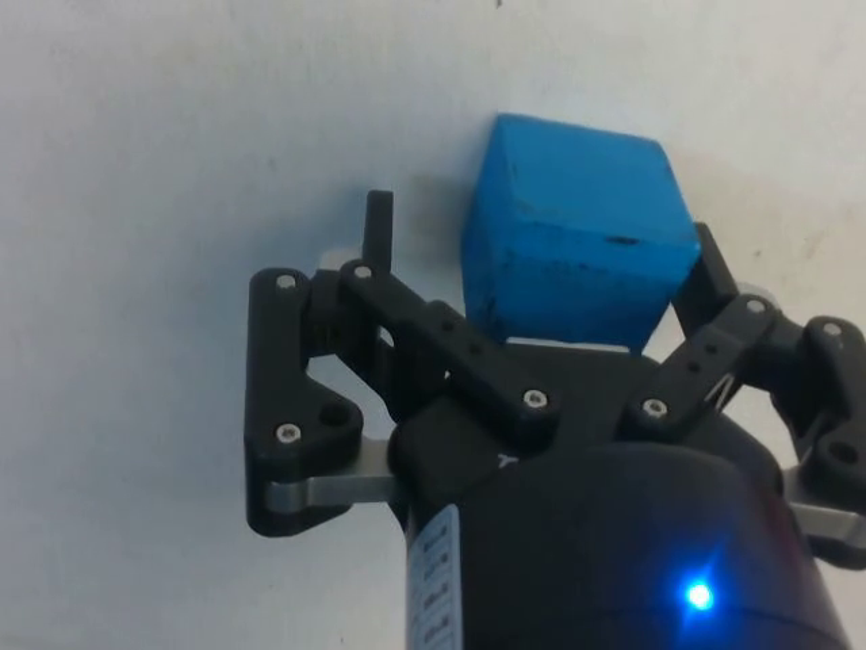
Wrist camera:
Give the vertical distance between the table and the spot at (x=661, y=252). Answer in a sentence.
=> Its height is 51 mm.
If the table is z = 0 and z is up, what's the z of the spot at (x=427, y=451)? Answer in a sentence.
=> Its height is 126 mm.
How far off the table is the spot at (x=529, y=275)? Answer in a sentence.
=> Its height is 52 mm.
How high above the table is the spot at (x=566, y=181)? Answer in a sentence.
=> It's 31 mm up.
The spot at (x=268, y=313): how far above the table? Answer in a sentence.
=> Its height is 83 mm.
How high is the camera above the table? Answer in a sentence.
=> The camera is at 213 mm.
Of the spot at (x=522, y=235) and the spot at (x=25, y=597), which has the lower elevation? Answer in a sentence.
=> The spot at (x=25, y=597) is lower.
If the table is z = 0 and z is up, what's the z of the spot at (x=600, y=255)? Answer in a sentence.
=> It's 51 mm up.
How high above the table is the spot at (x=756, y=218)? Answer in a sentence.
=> Its height is 0 mm.
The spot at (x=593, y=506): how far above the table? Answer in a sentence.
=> It's 147 mm up.
